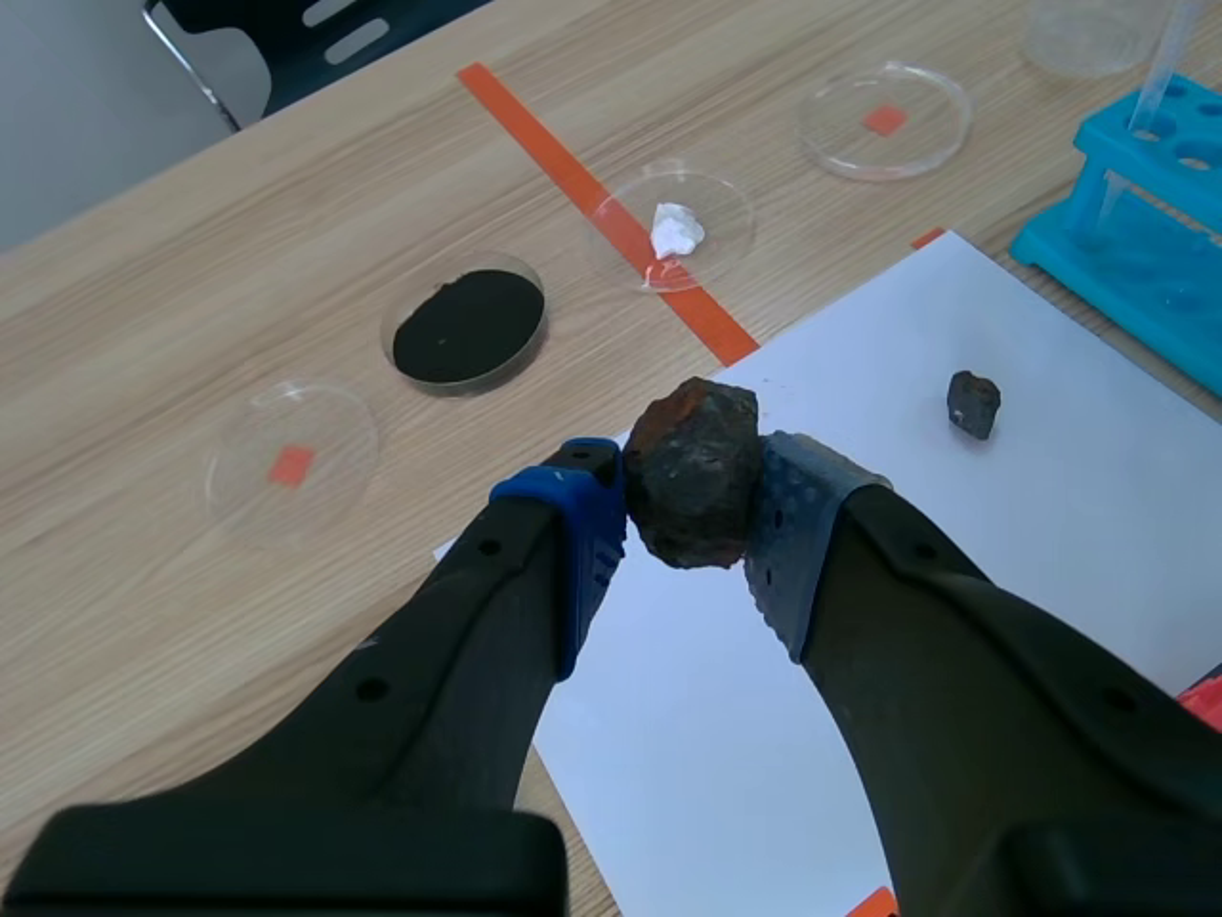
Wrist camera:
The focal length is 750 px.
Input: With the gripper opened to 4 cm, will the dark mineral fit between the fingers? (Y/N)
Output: Y.
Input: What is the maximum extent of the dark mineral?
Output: 3.4 cm.
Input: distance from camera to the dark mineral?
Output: 12.4 cm.
